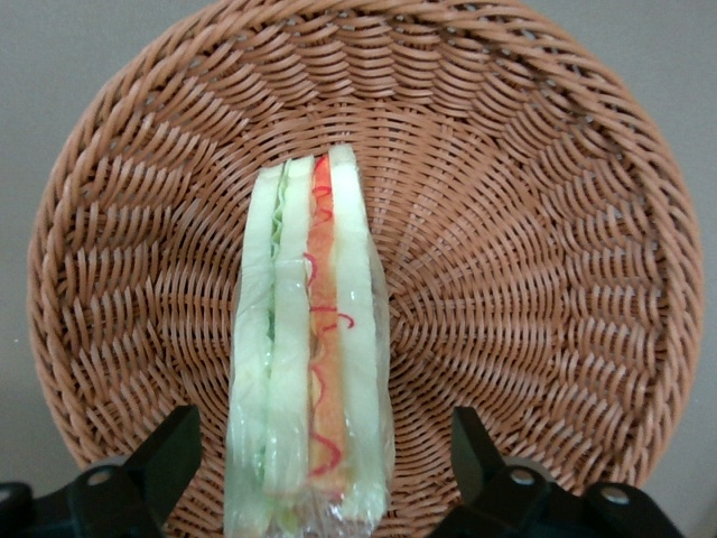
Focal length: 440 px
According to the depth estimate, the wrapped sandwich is five inches from the camera.
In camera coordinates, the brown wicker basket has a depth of nine inches.
